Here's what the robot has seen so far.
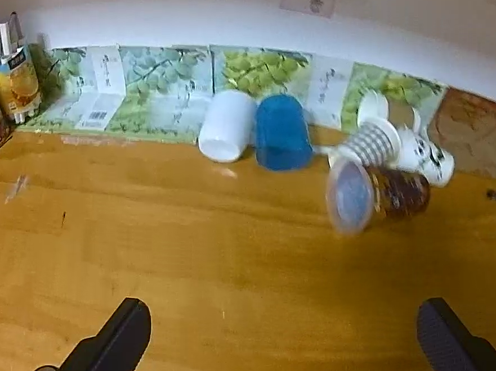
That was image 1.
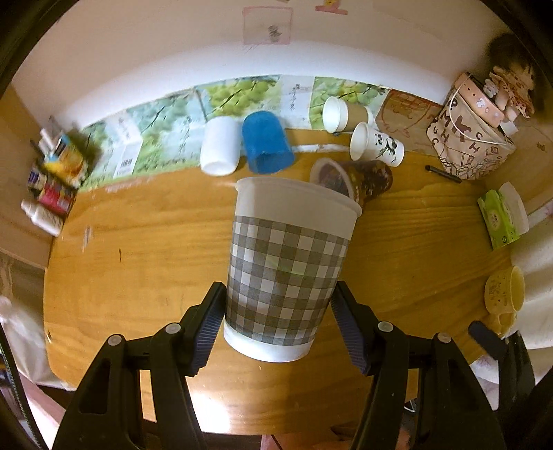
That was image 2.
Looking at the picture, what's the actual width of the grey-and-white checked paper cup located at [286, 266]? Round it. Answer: approximately 0.05 metres
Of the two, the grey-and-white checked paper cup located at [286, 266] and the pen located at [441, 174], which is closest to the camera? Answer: the grey-and-white checked paper cup
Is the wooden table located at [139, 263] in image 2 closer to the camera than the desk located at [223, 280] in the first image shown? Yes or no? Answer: yes
